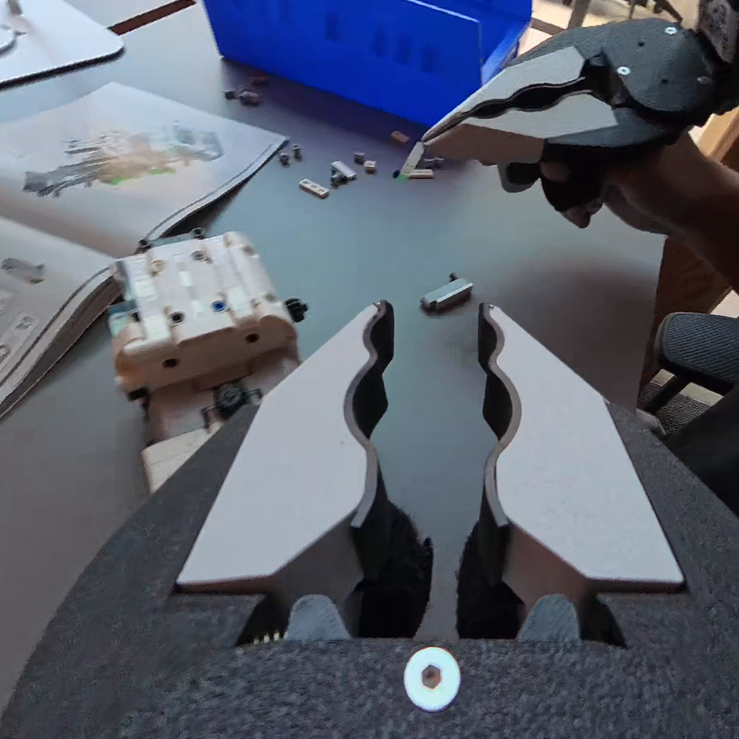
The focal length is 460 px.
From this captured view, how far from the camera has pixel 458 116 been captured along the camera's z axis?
9.44 inches

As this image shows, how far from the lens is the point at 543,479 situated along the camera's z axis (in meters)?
0.075

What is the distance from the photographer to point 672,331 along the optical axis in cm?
37.6

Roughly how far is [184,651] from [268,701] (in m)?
0.015

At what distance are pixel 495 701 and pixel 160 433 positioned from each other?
0.184 metres

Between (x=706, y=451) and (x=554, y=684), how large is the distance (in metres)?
0.283

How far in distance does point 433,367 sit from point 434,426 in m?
0.042

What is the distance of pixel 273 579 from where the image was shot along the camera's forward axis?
0.218 feet

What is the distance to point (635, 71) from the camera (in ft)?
0.733

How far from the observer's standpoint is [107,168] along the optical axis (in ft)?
1.213

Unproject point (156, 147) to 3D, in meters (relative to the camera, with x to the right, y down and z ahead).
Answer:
(-0.166, -0.180, 0.399)

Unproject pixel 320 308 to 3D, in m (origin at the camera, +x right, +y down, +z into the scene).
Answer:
(-0.030, -0.041, 0.316)

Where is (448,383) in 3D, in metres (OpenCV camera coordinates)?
(0.052, 0.009, 0.285)

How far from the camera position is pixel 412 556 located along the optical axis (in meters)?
0.226

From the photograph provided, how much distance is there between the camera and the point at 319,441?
0.089 meters

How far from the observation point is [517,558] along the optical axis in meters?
0.069
